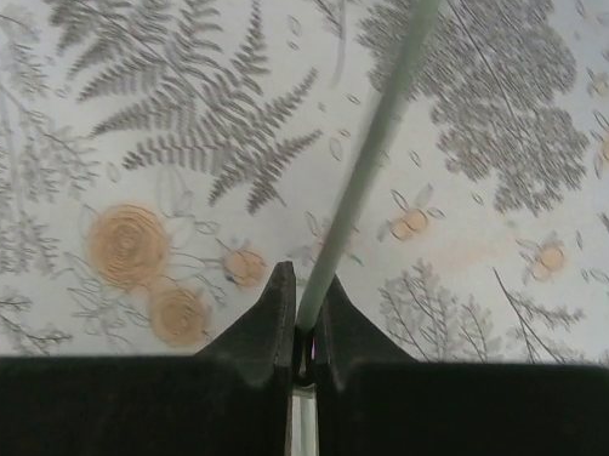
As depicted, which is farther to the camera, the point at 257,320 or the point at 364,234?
the point at 364,234

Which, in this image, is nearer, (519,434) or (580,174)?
(519,434)

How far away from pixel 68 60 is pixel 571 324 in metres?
0.262

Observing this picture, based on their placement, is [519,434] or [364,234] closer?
[519,434]

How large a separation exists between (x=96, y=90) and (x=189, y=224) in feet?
0.258

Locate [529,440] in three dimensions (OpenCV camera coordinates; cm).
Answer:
(1.4, 1.4, 3.0)

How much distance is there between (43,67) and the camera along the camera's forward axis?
0.746ft

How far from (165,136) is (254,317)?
148mm

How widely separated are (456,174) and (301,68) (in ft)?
0.277

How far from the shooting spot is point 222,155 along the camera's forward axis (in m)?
0.220

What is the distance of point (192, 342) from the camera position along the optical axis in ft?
0.736

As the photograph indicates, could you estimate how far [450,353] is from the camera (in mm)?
213

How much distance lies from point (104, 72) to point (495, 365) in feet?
0.770

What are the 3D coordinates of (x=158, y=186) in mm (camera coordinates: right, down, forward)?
(-68, -20, 223)

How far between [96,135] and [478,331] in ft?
0.651

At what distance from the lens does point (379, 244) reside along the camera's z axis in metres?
0.214

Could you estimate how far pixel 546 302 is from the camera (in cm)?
20.8

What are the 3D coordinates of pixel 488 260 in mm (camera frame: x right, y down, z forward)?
(81, 14, 210)

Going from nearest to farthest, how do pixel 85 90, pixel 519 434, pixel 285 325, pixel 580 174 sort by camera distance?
pixel 519 434, pixel 285 325, pixel 580 174, pixel 85 90

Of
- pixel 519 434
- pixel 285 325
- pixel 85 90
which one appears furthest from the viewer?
pixel 85 90

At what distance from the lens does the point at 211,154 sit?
0.220 meters

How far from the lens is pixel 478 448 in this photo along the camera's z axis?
0.030 m

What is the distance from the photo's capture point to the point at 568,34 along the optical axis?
20.3 centimetres
